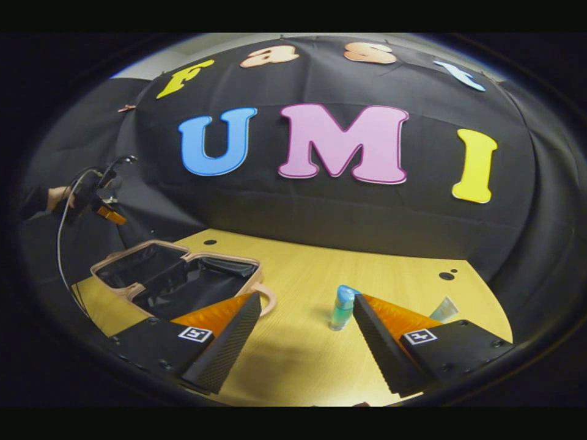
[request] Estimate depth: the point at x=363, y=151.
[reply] approximately 447 millimetres
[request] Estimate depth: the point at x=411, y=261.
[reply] approximately 544 millimetres
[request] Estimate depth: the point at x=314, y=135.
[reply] approximately 468 millimetres
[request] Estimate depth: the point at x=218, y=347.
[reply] approximately 60 millimetres
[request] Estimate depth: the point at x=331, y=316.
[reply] approximately 330 millimetres
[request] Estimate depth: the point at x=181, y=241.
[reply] approximately 721 millimetres
